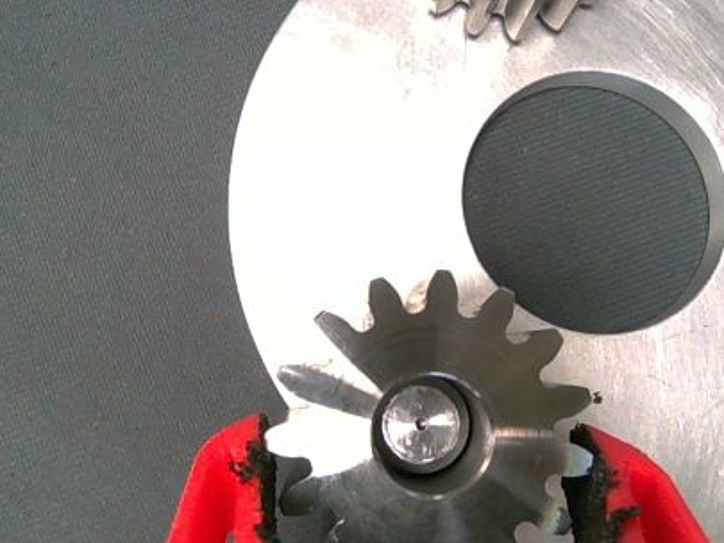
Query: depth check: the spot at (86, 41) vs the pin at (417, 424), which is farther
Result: That would be the spot at (86, 41).
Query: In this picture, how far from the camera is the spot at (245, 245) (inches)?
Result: 5 in, roughly.
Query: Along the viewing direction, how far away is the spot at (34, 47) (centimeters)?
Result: About 14 cm.
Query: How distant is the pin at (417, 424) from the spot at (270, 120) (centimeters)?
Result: They're about 7 cm apart.
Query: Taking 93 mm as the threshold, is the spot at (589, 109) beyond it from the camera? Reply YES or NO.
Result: YES
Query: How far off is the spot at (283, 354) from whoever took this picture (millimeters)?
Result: It's roughly 124 mm from the lens.
